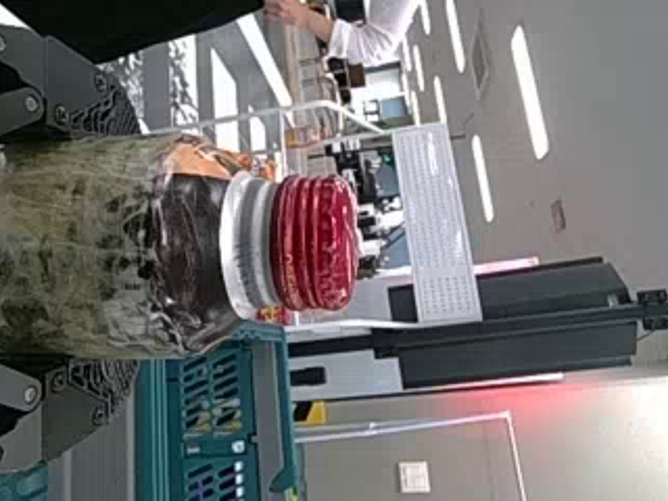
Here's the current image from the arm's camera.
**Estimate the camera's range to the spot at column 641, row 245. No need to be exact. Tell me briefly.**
About 2.9 m from the camera.

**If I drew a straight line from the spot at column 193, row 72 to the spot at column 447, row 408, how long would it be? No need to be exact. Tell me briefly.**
Approximately 2.7 m.

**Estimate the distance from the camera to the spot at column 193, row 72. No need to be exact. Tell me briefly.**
Its depth is about 3.2 m.

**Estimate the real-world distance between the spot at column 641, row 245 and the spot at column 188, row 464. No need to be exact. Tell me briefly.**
I'd say 3.2 m.

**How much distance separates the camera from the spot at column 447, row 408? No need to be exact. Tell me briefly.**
Its depth is about 2.1 m.

